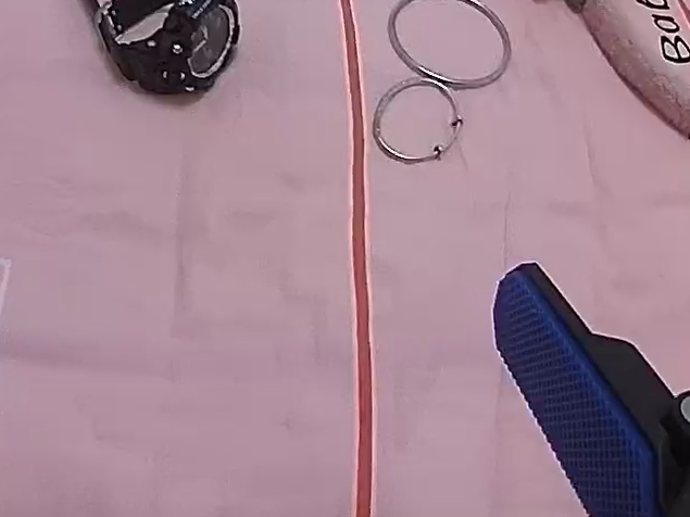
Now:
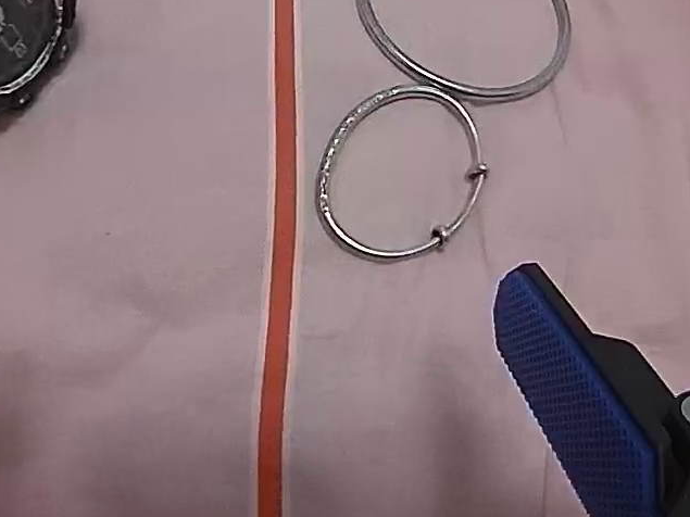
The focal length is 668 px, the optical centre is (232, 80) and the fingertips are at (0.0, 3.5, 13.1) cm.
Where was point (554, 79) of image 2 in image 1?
[501, 77]
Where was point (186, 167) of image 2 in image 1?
[303, 118]
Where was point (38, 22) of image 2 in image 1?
[220, 39]
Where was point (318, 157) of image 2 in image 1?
[373, 112]
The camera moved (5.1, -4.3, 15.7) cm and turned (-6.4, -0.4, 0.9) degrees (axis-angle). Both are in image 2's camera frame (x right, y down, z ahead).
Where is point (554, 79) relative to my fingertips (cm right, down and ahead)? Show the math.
In image 1: (501, 77)
Lens distortion: noticeable, but triangulation still works here
Without the rotation = (501, 77) rotated by (6.4, 0.4, -0.9) degrees = (508, -2)
Shift in y = -2 - 79 = -81 px
Pixels from centre = -2 - 80 = -82 px
Depth = (focal length * move down - pixels from centre * move ahead) / shift = (668 * (-4.3) - (-82) * 15.7) / (-81) = (-2872.4 - (-1287.4)) / (-81) = -1585 / (-81) = 19.6 cm
Right of the camera ~ 10.4 cm
Down from the camera ~ 0.0 cm
From the fingertips = (right, down, depth) - fingertips = (10.4, 0.0, 19.6) - (0.0, 3.5, 13.1) = (10.4, -3.5, 6.5) cm
Between the fingers? no
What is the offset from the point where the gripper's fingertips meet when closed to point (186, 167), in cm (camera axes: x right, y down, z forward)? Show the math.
In image 1: (303, 118)
Lens distortion: small
Without the rotation = (303, 118) rotated by (6.4, 0.4, -0.9) degrees = (308, 42)
Shift in y = 42 - 167 = -125 px
Pixels from centre = 42 - 80 = -38 px
Depth = (focal length * move down - pixels from centre * move ahead) / shift = (668 * (-4.3) - (-38) * 15.7) / (-125) = (-2872.4 - (-596.6)) / (-125) = -2275.8 / (-125) = 18.2 cm
Right of the camera = (x - centre x) * depth / focal length = (186 - 232) * 18.2 / 668 = -1.3 cm
Down from the camera = (y - centre y) * depth / focal length = (167 - 80) * 18.2 / 668 = 2.4 cm
From the fingertips = (right, down, depth) - fingertips = (-1.3, 2.4, 18.2) - (0.0, 3.5, 13.1) = (-1.3, -1.1, 5.1) cm
Between the fingers? no
